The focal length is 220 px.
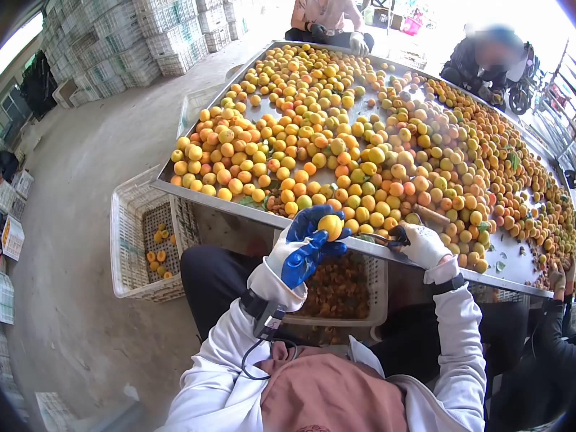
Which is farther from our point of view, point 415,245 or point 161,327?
point 161,327

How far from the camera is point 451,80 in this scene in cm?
84.8

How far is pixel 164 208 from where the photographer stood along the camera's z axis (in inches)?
40.76

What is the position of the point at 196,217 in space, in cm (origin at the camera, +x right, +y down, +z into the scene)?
(-44.1, 0.7, 99.9)

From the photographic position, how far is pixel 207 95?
104.6cm

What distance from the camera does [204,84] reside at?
1427 mm

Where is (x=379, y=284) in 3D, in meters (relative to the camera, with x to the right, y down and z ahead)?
(0.287, 0.214, 0.626)

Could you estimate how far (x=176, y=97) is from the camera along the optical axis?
4.662 ft

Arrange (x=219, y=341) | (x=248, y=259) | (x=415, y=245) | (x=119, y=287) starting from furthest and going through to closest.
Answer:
(x=119, y=287) > (x=248, y=259) > (x=415, y=245) > (x=219, y=341)

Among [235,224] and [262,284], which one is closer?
[262,284]

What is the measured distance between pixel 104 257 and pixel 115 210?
36.9 centimetres

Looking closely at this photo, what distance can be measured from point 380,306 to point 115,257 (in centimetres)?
97.2

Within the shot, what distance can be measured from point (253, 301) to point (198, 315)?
17.0 centimetres

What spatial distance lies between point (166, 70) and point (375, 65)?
6.033 feet

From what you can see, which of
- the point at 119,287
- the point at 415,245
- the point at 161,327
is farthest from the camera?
the point at 161,327

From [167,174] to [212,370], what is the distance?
1.906ft

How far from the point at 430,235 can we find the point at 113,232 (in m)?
1.078

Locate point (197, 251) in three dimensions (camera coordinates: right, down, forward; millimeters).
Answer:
(-200, 77, 453)

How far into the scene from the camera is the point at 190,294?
0.412 m

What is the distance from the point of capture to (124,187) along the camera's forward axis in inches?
32.24

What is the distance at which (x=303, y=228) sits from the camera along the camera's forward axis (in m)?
0.380

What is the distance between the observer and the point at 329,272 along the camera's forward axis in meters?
0.799

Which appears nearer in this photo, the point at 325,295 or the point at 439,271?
the point at 439,271
